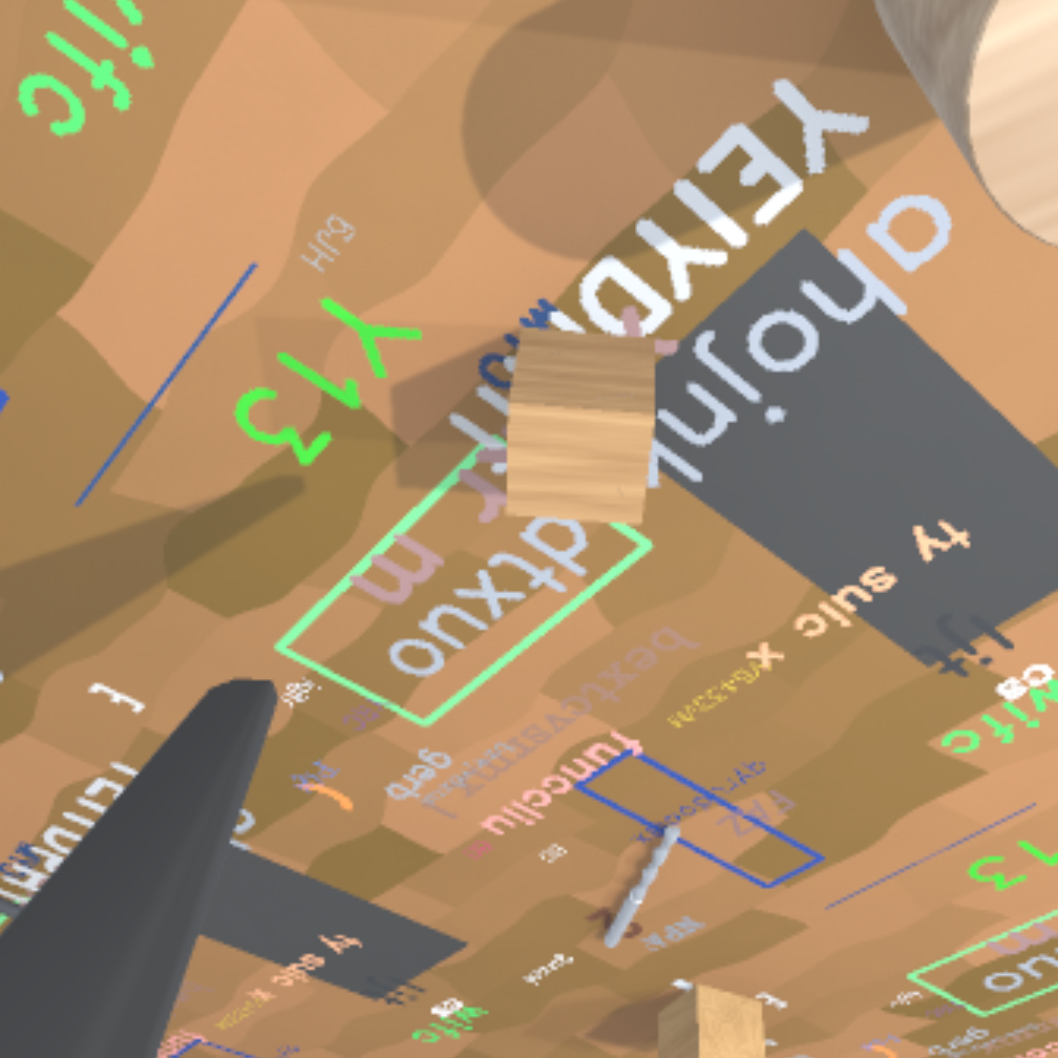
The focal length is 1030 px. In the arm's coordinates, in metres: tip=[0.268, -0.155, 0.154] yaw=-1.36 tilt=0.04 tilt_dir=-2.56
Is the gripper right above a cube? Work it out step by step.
Cube: at (580, 426)
Where the gripper would land: (659, 217)
Offset right in the image ≈ -0.014 m
Offset up in the image ≈ -0.029 m
Image right, in the arm's axes = (cos(yaw), sin(yaw)) = (cos(-1.36), sin(-1.36)) = (0.209, -0.978)
Image up, in the arm's axes = (-sin(yaw), cos(yaw)) = (0.978, 0.209)
Move = offset right × image right + offset up × image up = -0.014 × (0.209, -0.978) + (-0.029) × (0.978, 0.209) = (-0.031, 0.008) m
Goal = tip + move = (0.268, -0.155) + (-0.031, 0.008) = (0.237, -0.147) m
Distance to move = √((-0.031)² + 0.008²) = 0.032 m
Lined up (within 0.02 m)? 0.032 ≥ 0.02, so no
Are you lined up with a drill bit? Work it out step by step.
Drill bit: at (640, 889)
Where the gripper would land: (659, 217)
Offset right in the image ≈ -0.001 m
Offset up in the image ≈ -0.229 m
Image right, in the arm's axes = (cos(yaw), sin(yaw)) = (cos(-1.36), sin(-1.36)) = (0.209, -0.978)
Image up, in the arm's axes = (-sin(yaw), cos(yaw)) = (0.978, 0.209)
Move = offset right × image right + offset up × image up = -0.001 × (0.209, -0.978) + (-0.229) × (0.978, 0.209) = (-0.224, -0.047) m
Goal = tip + move = (0.268, -0.155) + (-0.224, -0.047) = (0.044, -0.202) m
Distance to move = √((-0.224)² + (-0.047)²) = 0.229 m
Lined up (within 0.02 m)? 0.229 ≥ 0.02, so no
